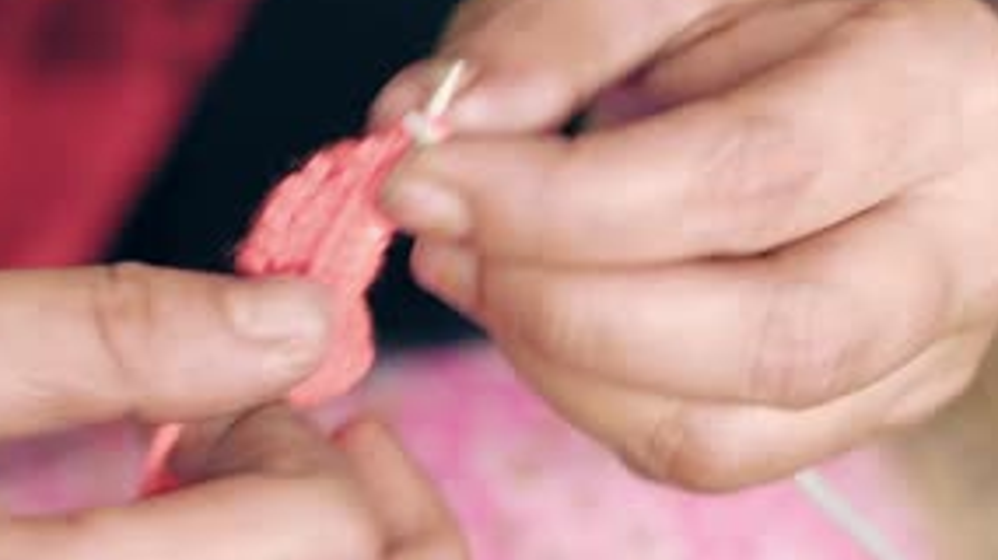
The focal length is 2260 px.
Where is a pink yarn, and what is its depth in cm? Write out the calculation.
Pixel: (320, 253)
Edge pixels: (162, 491), (390, 127)
Apparent size = sqrt((390 - 162)^2 + (491 - 127)^2) = 430 px
Real size: about 5.8 cm
Depth = focal length * real size / apparent size = 2260 * 5.8 / 430 = 30.5 cm
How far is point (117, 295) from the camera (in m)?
0.28
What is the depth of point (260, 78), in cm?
42.2
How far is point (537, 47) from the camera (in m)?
0.33
